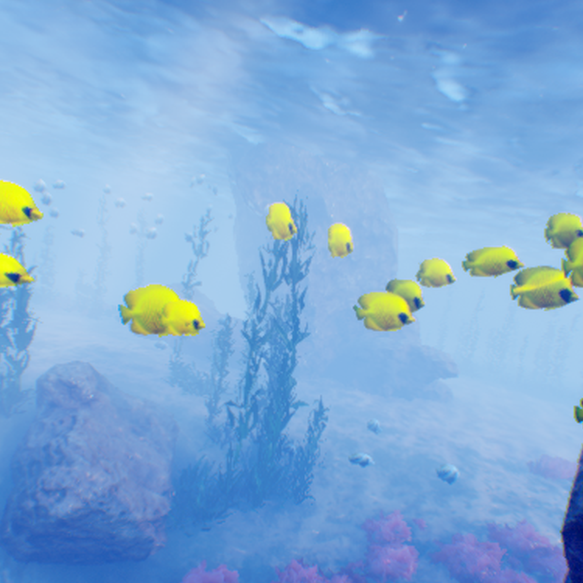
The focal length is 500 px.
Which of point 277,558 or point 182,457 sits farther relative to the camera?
point 182,457

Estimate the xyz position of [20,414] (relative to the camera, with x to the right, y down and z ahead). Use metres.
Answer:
(-8.21, 3.80, 15.05)

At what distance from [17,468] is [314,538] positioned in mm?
7772

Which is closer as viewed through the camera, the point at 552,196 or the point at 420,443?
the point at 420,443

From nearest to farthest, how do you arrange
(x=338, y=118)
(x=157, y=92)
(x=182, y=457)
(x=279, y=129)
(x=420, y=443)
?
(x=182, y=457)
(x=420, y=443)
(x=338, y=118)
(x=157, y=92)
(x=279, y=129)

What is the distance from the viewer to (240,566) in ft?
37.7

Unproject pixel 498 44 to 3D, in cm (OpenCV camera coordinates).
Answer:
(559, -656, 1391)

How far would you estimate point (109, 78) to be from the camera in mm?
23503

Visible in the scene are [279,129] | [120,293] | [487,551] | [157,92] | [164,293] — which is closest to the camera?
[164,293]

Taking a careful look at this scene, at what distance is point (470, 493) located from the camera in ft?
50.3

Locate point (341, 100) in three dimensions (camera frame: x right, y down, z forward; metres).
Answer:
(2.00, -7.40, 20.33)

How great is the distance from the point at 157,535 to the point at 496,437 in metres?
16.7

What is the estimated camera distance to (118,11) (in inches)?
658

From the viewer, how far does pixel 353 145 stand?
2621cm

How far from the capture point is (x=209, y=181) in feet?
155

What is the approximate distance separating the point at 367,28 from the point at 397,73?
2.77m

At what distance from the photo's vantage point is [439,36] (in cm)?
1416

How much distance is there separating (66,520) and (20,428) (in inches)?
200

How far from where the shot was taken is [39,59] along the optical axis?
75.2ft

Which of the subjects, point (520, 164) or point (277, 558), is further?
point (520, 164)

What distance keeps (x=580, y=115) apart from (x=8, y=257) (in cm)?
1843

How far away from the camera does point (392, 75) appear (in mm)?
17157

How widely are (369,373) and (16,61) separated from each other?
23.1m
